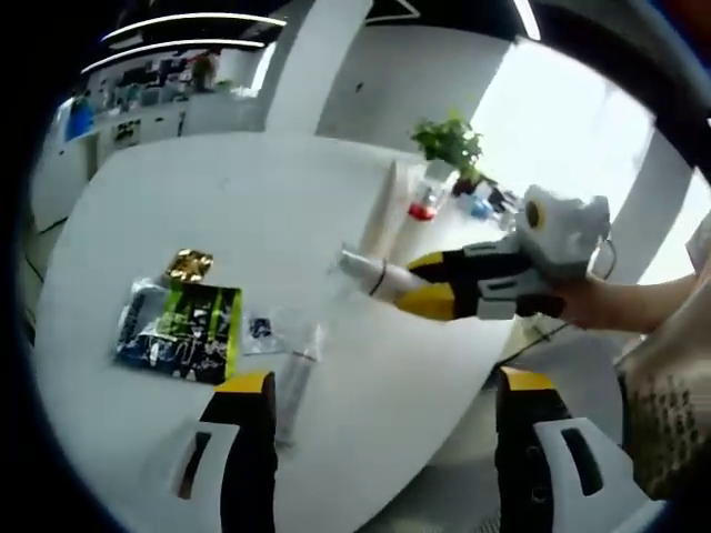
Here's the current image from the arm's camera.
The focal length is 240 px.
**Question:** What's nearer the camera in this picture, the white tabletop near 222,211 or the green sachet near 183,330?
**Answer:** green sachet

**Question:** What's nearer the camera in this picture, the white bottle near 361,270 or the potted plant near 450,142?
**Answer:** white bottle

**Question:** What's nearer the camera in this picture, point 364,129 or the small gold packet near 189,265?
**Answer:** small gold packet near 189,265

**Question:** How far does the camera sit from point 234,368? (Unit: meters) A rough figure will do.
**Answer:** 0.18

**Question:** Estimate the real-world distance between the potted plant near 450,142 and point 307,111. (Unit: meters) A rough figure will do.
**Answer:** 2.20

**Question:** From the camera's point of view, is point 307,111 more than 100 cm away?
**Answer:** Yes.

